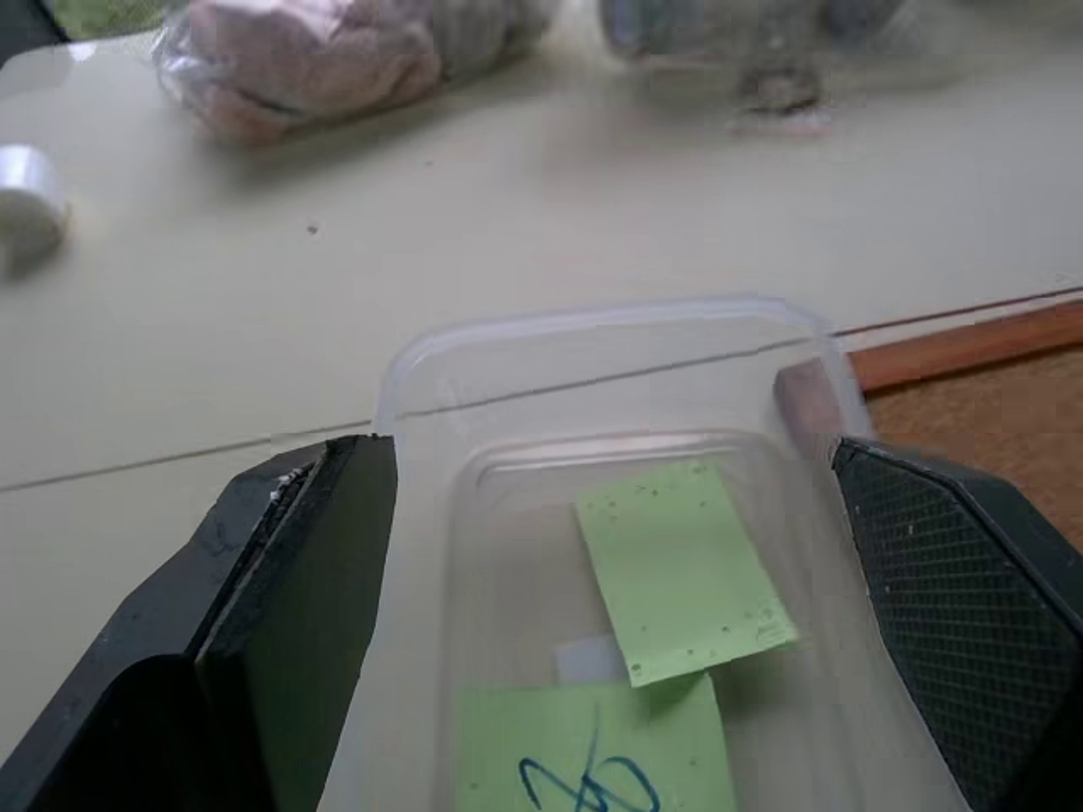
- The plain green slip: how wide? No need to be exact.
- 49 mm.
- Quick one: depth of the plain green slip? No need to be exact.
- 205 mm.
